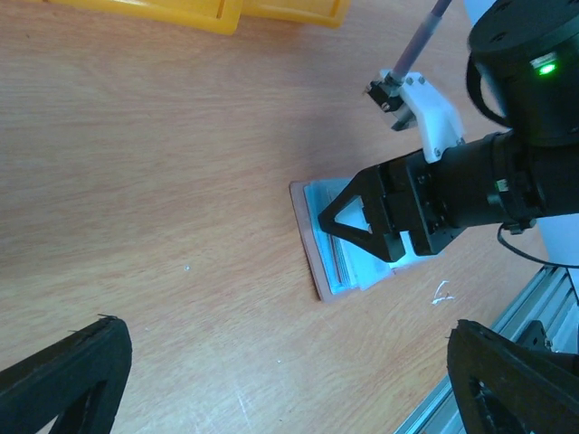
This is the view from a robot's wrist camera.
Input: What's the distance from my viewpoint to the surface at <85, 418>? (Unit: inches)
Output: approx. 3.1 inches
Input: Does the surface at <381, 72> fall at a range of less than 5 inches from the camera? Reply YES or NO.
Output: NO
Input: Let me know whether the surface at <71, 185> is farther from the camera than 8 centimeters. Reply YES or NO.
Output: YES
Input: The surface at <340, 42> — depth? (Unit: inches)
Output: approx. 15.3 inches
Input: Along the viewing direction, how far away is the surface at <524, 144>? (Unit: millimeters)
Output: approx. 190 millimeters
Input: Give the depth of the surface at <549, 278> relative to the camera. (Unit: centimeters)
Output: approx. 61.5 centimeters
